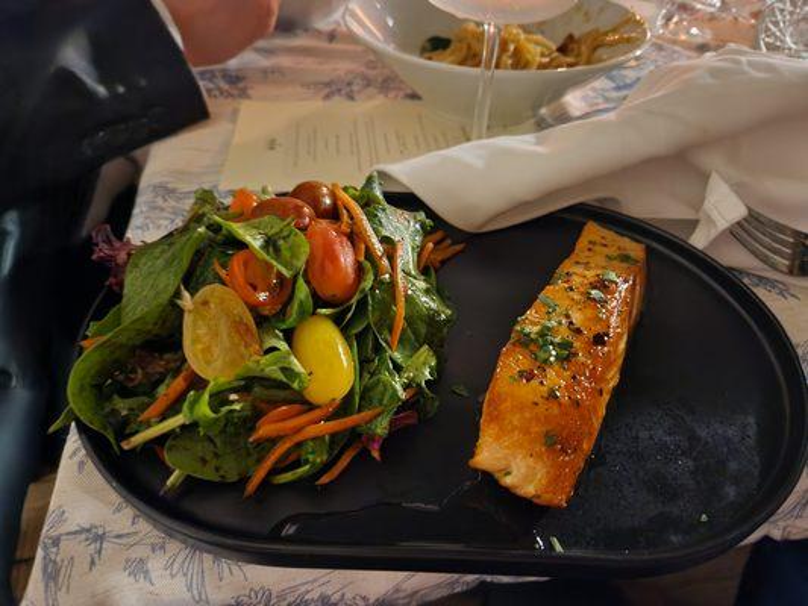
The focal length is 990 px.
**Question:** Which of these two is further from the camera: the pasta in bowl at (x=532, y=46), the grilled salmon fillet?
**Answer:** The pasta in bowl.

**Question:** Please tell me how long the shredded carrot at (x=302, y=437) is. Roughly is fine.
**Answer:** 6 centimetres.

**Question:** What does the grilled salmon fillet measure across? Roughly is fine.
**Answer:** 5 centimetres.

